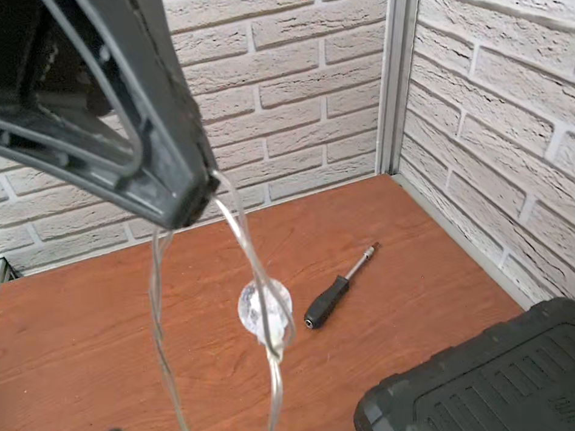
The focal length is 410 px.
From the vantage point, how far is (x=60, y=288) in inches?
24.75

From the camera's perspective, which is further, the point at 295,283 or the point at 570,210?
the point at 295,283

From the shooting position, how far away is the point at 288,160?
2.508 ft

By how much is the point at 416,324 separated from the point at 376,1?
468mm

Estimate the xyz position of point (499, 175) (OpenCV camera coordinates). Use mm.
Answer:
(291, -51, 581)

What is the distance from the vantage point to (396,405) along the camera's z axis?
373mm

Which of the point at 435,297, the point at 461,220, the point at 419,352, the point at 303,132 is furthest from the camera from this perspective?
the point at 303,132

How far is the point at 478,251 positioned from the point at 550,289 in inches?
4.79

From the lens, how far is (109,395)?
486 mm

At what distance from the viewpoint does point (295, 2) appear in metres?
0.623

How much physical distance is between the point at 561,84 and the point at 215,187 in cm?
50.1

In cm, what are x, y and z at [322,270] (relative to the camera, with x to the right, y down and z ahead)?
(5.0, 7.7, 61.4)

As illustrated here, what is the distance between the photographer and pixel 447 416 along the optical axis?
0.365 m

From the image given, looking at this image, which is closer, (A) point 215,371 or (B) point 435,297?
(A) point 215,371

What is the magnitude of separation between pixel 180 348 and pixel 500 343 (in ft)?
1.224

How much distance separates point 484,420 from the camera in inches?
14.24

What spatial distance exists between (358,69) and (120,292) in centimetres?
52.2

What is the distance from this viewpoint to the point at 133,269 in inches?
25.49

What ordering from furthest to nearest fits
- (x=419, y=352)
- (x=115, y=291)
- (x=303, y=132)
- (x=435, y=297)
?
1. (x=303, y=132)
2. (x=115, y=291)
3. (x=435, y=297)
4. (x=419, y=352)

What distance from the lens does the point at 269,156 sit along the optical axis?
2.454ft

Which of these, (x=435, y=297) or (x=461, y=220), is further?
(x=461, y=220)

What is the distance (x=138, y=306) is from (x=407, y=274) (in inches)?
15.52

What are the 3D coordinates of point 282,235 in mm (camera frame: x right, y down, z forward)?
(-11, 31, 677)
